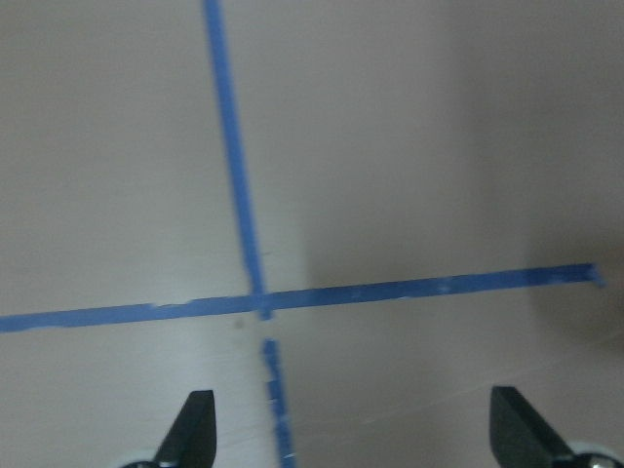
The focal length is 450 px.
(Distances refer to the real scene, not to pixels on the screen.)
The segment joining the spot at (x=565, y=68) and the spot at (x=171, y=448) has a length of 0.257 meters.
The real-world distance between the spot at (x=333, y=283) and the spot at (x=427, y=308) is approximately 0.056 meters.
The z-distance from the camera to the spot at (x=171, y=448) is 0.112 meters.
Between the spot at (x=565, y=198) and the spot at (x=239, y=385), the nearer to the camera turns out to be the spot at (x=565, y=198).
Judging by eye, the spot at (x=401, y=114) is 0.256 meters from the camera.
